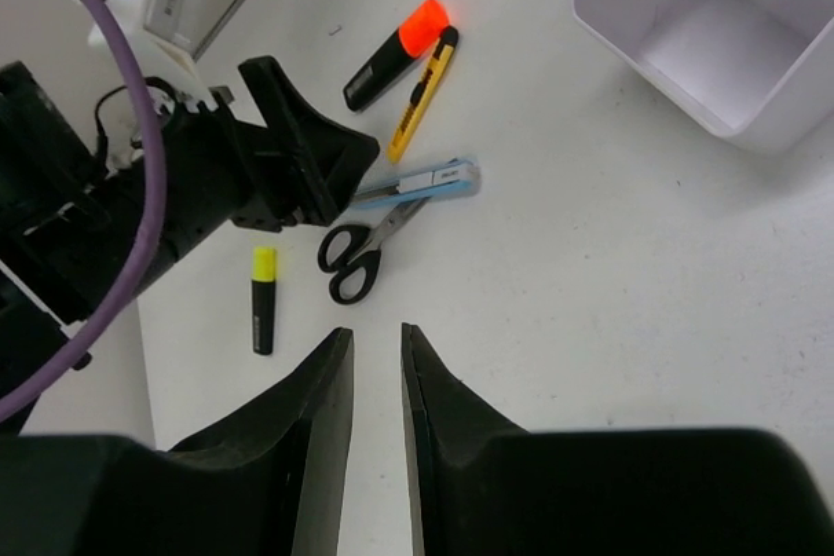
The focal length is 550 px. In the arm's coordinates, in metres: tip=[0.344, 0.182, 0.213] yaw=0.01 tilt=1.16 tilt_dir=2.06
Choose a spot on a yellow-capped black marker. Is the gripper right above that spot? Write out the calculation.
Yellow-capped black marker: at (263, 255)
Spot straight below the gripper: (653, 320)
Offset right in the picture ~ -0.346 m
Offset up in the picture ~ 0.060 m
Picture right, in the arm's axes = (cos(yaw), sin(yaw)) = (cos(0.01), sin(0.01)) = (1.000, 0.010)
Picture up, in the arm's axes = (-sin(yaw), cos(yaw)) = (-0.010, 1.000)
Move = offset right * picture right + offset up * picture up = -0.346 * (1.000, 0.010) + 0.060 * (-0.010, 1.000) = (-0.347, 0.057) m
Target = tip + move = (0.344, 0.182) + (-0.347, 0.057) = (-0.003, 0.239) m
Length of the move = sqrt((-0.347)**2 + 0.057**2) = 0.352 m
Lined up (within 0.02 m)? 0.352 >= 0.02, so no
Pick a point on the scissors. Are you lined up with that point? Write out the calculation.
Scissors: at (361, 255)
Spot straight below the gripper: (653, 320)
Offset right in the picture ~ -0.215 m
Offset up in the picture ~ 0.050 m
Picture right, in the arm's axes = (cos(yaw), sin(yaw)) = (cos(0.01), sin(0.01)) = (1.000, 0.010)
Picture up, in the arm's axes = (-sin(yaw), cos(yaw)) = (-0.010, 1.000)
Move = offset right * picture right + offset up * picture up = -0.215 * (1.000, 0.010) + 0.050 * (-0.010, 1.000) = (-0.215, 0.048) m
Target = tip + move = (0.344, 0.182) + (-0.215, 0.048) = (0.129, 0.230) m
Length of the move = sqrt((-0.215)**2 + 0.048**2) = 0.220 m
Lined up (within 0.02 m)? 0.220 >= 0.02, so no
